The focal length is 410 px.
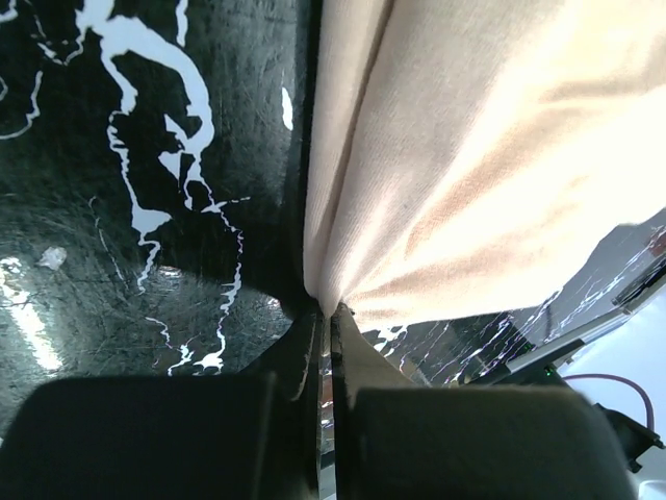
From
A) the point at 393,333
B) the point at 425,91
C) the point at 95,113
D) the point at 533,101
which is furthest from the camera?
the point at 393,333

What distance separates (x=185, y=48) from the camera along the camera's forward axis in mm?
70

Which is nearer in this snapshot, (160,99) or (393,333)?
(160,99)

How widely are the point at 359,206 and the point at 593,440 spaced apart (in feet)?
0.270

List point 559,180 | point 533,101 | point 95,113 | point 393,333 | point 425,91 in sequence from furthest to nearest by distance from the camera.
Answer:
point 393,333 > point 559,180 > point 533,101 > point 425,91 > point 95,113

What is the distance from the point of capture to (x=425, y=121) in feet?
0.322

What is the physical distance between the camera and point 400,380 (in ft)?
0.267

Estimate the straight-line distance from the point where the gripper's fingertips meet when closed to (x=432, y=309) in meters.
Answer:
0.047

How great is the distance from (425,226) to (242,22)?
0.084 meters

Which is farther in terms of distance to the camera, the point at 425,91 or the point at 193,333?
the point at 193,333

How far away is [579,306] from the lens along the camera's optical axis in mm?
410

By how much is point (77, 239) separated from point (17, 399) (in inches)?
2.35

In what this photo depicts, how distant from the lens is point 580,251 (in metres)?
0.188

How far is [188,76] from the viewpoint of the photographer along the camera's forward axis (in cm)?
7.4

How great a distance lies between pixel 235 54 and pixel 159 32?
14mm

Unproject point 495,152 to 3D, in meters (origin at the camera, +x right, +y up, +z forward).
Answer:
(0.051, 0.032, 0.127)

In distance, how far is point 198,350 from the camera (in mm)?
137

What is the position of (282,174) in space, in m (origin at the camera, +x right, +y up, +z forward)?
(-0.013, 0.020, 0.101)

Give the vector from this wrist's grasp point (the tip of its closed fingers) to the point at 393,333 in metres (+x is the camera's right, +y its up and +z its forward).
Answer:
(0.033, -0.023, 0.063)

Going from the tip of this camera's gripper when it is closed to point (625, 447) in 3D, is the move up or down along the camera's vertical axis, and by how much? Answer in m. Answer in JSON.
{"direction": "down", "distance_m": 0.188}

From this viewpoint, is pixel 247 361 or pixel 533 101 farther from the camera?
pixel 247 361

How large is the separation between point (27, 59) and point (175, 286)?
0.205ft

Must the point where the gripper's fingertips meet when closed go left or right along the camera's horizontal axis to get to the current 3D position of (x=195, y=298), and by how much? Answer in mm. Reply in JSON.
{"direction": "left", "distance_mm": 39}

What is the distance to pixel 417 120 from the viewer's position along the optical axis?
0.098 m

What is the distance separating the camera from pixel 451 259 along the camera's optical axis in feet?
0.510

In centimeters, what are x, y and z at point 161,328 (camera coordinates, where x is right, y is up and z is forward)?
(-5.1, -2.2, 12.0)
